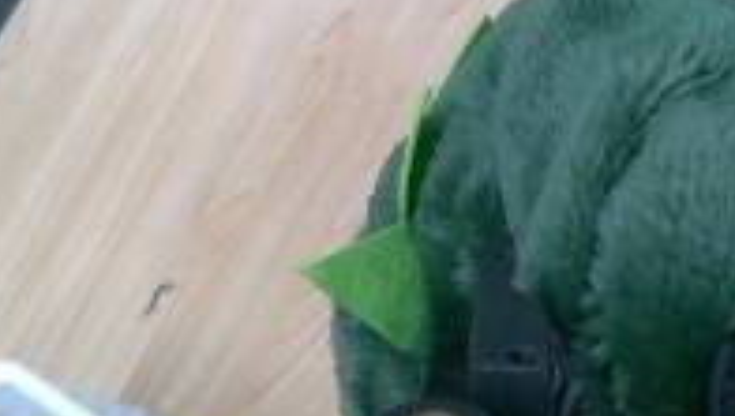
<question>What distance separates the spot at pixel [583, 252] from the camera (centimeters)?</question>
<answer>7.7 cm</answer>
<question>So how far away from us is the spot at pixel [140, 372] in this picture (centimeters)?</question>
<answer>38.9 cm</answer>
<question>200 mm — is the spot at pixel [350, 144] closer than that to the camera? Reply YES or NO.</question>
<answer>NO</answer>
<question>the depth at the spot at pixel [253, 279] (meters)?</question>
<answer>0.382 m</answer>
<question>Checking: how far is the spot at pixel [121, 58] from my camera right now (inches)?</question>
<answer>17.8 in</answer>
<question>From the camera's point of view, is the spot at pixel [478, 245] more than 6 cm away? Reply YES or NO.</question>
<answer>YES</answer>
